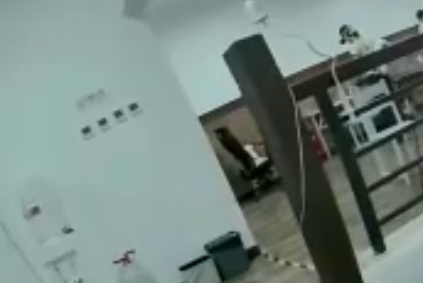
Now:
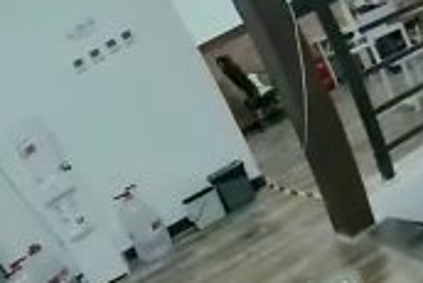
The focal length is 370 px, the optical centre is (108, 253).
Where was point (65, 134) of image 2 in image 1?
[69, 197]
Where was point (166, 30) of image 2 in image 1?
[170, 103]
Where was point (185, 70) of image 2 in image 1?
[187, 141]
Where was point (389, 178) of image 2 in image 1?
[381, 252]
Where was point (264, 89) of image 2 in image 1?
[259, 160]
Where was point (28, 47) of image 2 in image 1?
[39, 112]
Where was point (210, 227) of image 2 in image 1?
out of view
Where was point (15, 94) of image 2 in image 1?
[24, 156]
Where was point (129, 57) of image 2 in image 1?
[134, 128]
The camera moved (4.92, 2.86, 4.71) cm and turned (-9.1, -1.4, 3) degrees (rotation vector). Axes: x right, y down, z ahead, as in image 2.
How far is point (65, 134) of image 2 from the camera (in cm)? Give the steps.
In image 1: (69, 197)
Lens distortion: small
Without the rotation = (69, 197) rotated by (9.1, 1.4, -3) degrees = (72, 137)
Shift in x = 72 - 65 = 7 px, too small to triangulate
Depth by eye ~ 262.4 cm
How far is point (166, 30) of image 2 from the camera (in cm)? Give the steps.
In image 1: (170, 103)
Lens distortion: too large to triangulate
Depth by eye ~ 244.1 cm
